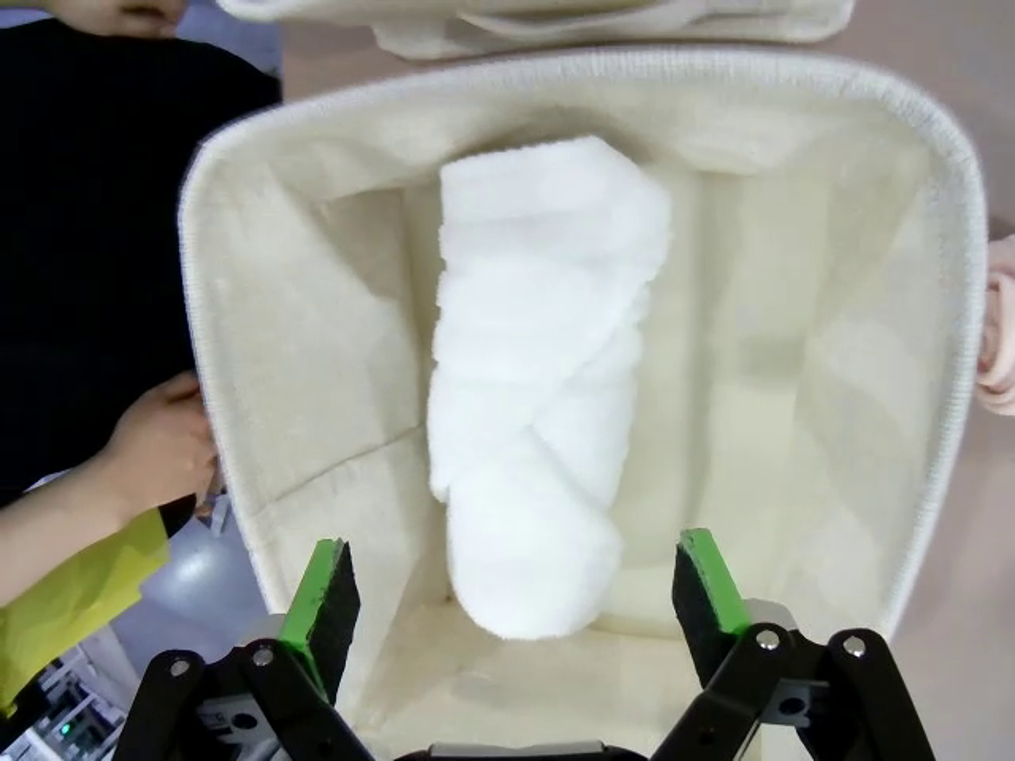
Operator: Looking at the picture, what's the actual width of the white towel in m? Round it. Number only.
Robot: 0.08
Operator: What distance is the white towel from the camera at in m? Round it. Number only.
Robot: 0.21
